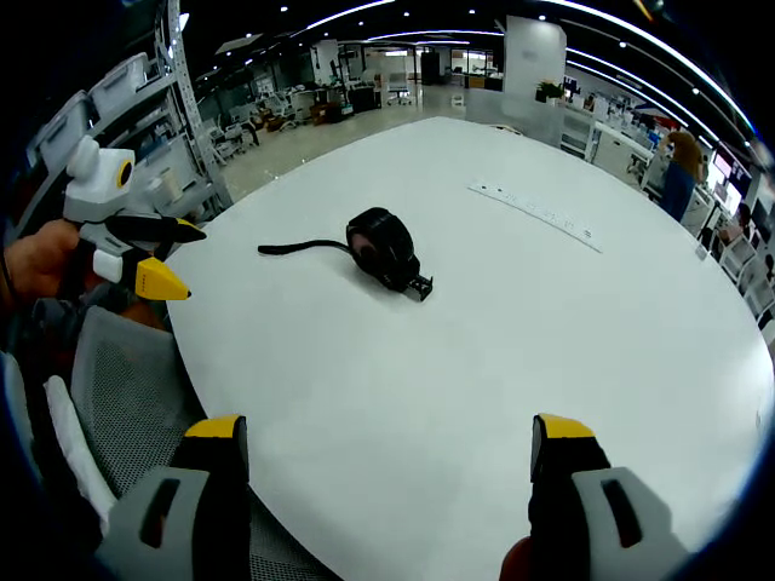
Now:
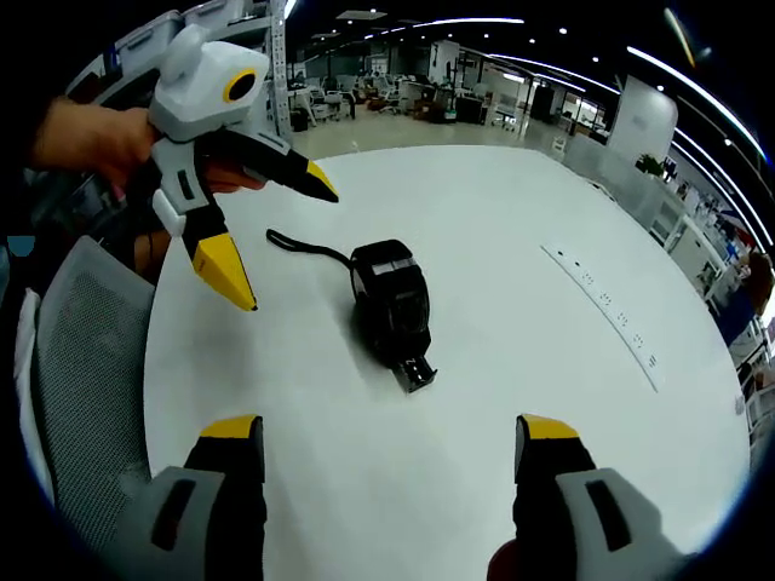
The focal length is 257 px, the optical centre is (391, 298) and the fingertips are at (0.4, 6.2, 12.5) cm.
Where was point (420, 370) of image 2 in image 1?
[421, 283]
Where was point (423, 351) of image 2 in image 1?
[417, 272]
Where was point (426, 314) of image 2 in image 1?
[411, 246]
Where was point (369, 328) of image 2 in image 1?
[376, 271]
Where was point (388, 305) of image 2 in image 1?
[388, 244]
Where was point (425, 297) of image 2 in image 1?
[406, 234]
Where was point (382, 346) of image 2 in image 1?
[390, 278]
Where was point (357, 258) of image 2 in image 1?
[354, 225]
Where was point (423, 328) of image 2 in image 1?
[410, 256]
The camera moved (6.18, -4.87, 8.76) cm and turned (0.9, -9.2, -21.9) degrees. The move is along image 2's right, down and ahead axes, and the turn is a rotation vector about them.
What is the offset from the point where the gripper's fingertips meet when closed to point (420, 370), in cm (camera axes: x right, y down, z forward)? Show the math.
Same point in image 1: (421, 283)
Lens distortion: small
Corrected for the turn = (421, 283) rotated by (-0.9, 9.2, 21.9) degrees = (466, 307)
Disparity in y = 307 - 370 = -63 px
Pixels from centre = 307 - 298 = 9 px
Depth = (focal length * move down - pixels from centre * move ahead) / disparity = (257 * (-4.87) - 9 * 8.76) / (-63) = (-1251.59 - 78.84) / (-63) = -1330.43 / (-63) = 21.1 cm
Right of the camera ~ 2.4 cm
Down from the camera ~ 6.1 cm
Offset = (right, down, depth) - fingertips = (2.4, 6.1, 21.1) - (0.4, 6.2, 12.5) = (2.0, -0.1, 8.6) cm
Between the fingers? no
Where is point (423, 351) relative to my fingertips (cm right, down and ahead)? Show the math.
Same point in image 1: (417, 272)
Lens distortion: small
Corrected for the turn = (417, 272) rotated by (-0.9, 9.2, 21.9) degrees = (466, 295)
Disparity in y = 295 - 351 = -56 px
Pixels from centre = 295 - 298 = -3 px
Depth = (focal length * move down - pixels from centre * move ahead) / disparity = (257 * (-4.87) - (-3) * 8.76) / (-56) = (-1251.59 - (-26.28)) / (-56) = -1225.31 / (-56) = 21.9 cm
Right of the camera = (x - centre x) * depth / focal length = (423 - 391) * 21.9 / 257 = 2.7 cm
Down from the camera = (y - centre y) * depth / focal length = (351 - 298) * 21.9 / 257 = 4.5 cm
Offset = (right, down, depth) - fingertips = (2.7, 4.5, 21.9) - (0.4, 6.2, 12.5) = (2.3, -1.7, 9.4) cm
Between the fingers? no
